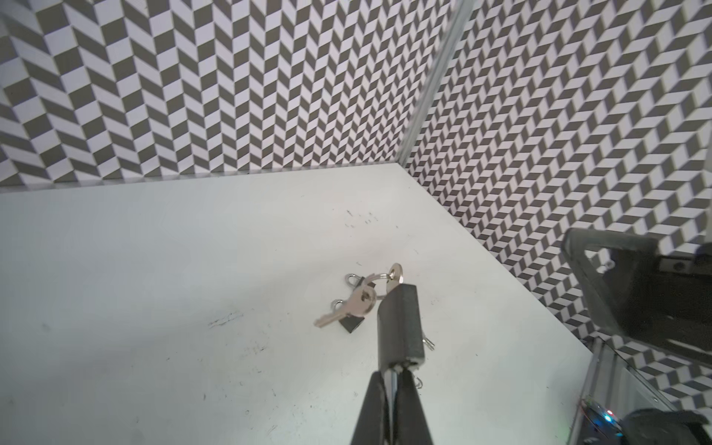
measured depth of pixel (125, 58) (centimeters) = 34
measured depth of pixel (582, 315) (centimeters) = 62
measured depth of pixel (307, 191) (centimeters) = 56
